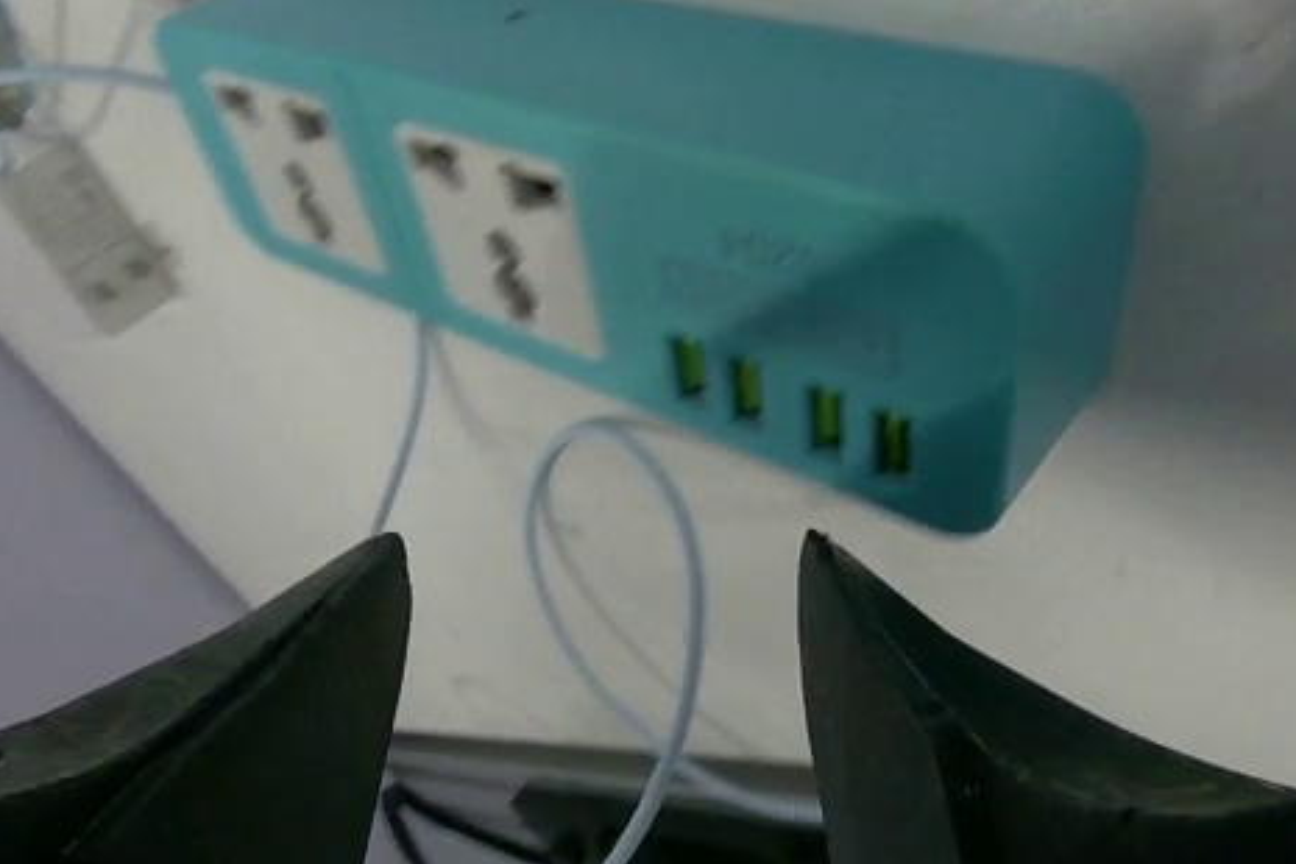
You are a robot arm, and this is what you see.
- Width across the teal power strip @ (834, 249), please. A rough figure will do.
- Approx. 0.05 metres.
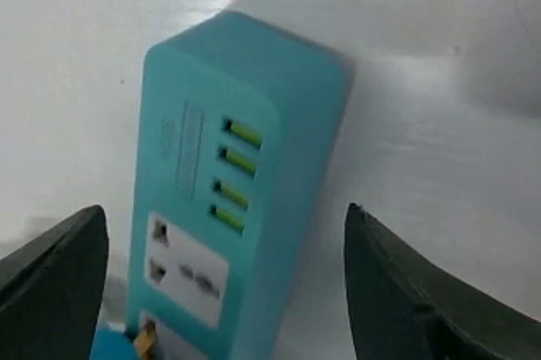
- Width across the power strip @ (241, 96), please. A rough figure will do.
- Approx. 0.06 metres.
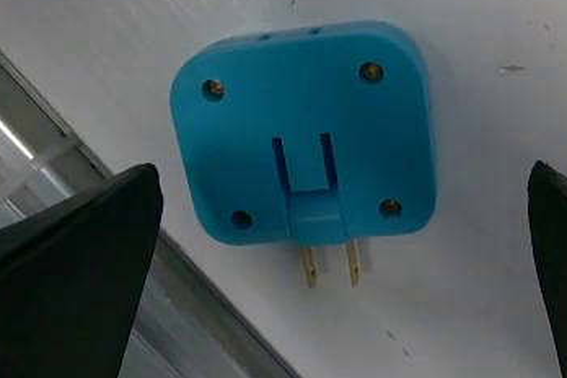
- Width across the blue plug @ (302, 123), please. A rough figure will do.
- Approx. 0.06 metres.
